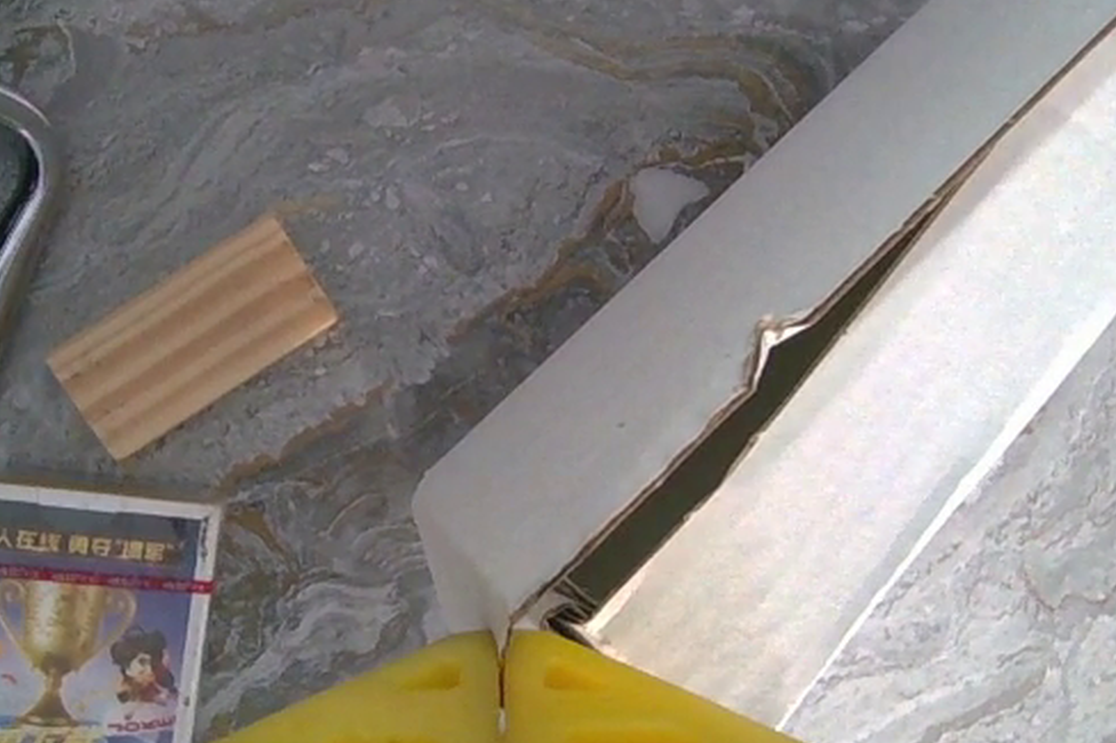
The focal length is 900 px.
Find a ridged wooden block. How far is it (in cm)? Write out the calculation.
Position in the image: (193, 332)
Opposite edges: (79, 410), (306, 265)
Span in the image = √((306 − 79)² + (410 − 265)²) = 269 px
Real span ≈ 6.0 cm
Depth = focal length × real span ÷ span in the image = 900 × 6.0 ÷ 269 = 20.1 cm
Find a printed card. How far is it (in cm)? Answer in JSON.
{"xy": [51, 680], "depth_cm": 19.1}
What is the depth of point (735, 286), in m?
0.126
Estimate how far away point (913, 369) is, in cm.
12.0
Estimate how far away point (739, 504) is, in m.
0.109
